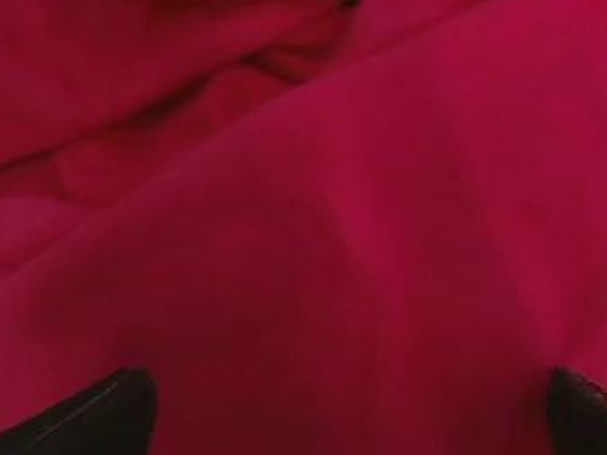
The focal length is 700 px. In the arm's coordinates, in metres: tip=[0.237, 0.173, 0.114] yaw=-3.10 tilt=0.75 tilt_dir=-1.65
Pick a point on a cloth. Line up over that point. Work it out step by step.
Cloth: pixel (440, 136)
Going straight down, the gripper lands at: (347, 386)
Gap right in the image ≈ 0.020 m
Gap up in the image ≈ 0.053 m
Image right, in the arm's axes = (cos(yaw), sin(yaw)) = (cos(-3.10), sin(-3.10)) = (-0.999, -0.042)
Image up, in the arm's axes = (-sin(yaw), cos(yaw)) = (0.042, -0.999)
Move = gap right × image right + gap up × image up = 0.020 × (-0.999, -0.042) + 0.053 × (0.042, -0.999) = (-0.018, -0.054) m
Target = tip + move = (0.237, 0.173) + (-0.018, -0.054) = (0.219, 0.119) m
Length of the move = √((-0.018)² + (-0.054)²) = 0.057 m
Lined up already (within 0.02 m)? 0.057 ≥ 0.02, so no
